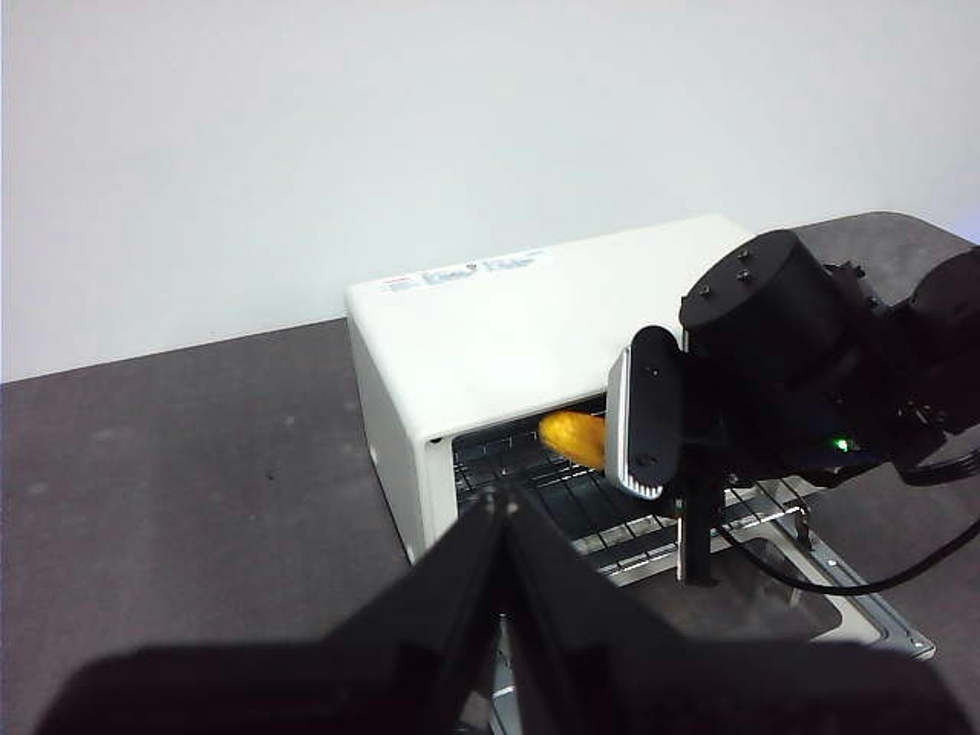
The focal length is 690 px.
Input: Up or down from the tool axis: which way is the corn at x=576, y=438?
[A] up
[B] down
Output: B
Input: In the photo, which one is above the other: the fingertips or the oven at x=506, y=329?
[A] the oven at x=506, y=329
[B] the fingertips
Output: A
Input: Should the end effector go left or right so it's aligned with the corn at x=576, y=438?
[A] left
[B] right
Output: B
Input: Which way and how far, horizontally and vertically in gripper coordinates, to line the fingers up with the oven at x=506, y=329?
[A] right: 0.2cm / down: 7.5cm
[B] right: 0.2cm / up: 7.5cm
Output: A
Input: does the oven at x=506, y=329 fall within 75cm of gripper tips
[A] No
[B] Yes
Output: B
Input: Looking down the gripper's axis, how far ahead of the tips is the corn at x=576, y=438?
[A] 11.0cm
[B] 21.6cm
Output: B
